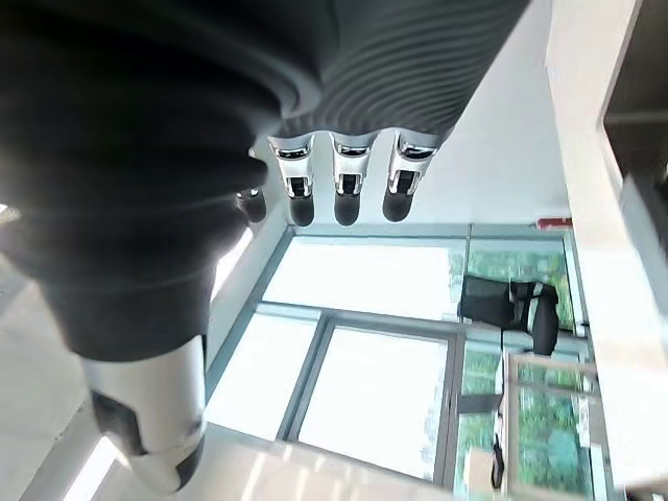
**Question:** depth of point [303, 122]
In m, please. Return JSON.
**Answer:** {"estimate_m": 0.087}

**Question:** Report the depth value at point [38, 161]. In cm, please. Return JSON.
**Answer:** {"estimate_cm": 4.3}

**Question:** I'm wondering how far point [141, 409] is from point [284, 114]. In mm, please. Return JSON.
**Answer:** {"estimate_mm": 66}

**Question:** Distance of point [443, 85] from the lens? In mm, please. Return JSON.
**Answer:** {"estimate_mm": 78}

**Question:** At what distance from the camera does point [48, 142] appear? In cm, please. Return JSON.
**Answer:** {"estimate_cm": 4.2}

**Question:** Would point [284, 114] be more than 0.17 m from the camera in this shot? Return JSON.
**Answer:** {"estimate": false}

